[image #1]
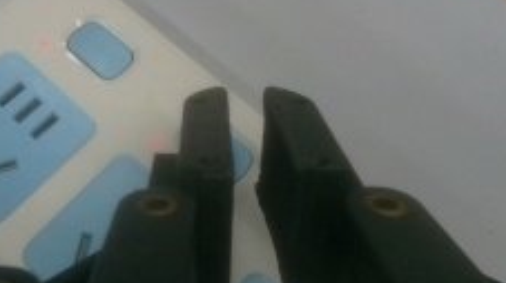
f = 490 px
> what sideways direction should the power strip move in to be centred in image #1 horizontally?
right
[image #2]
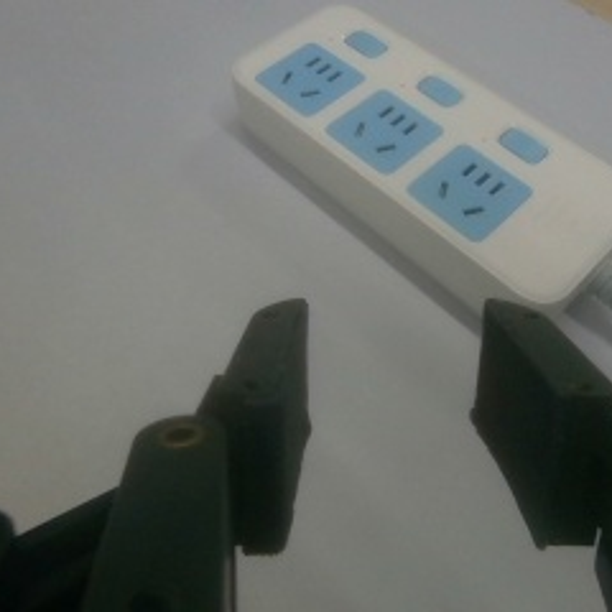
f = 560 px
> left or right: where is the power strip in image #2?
right
